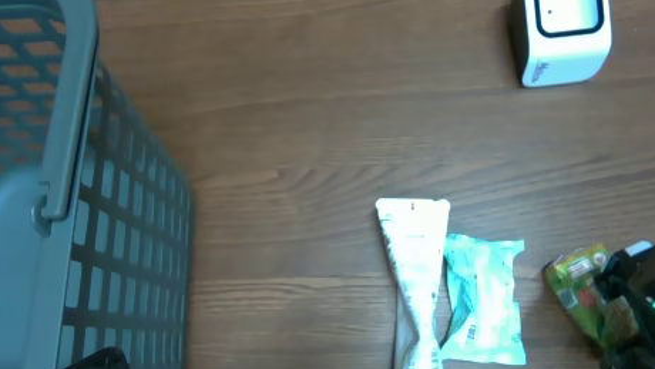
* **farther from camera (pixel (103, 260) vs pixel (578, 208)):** pixel (578, 208)
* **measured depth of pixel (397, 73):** 22.0 in
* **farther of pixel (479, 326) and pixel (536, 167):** pixel (536, 167)
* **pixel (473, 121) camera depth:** 20.7 in
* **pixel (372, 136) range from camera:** 21.1 in
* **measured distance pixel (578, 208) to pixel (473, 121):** 5.9 in
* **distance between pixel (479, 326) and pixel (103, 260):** 12.8 in
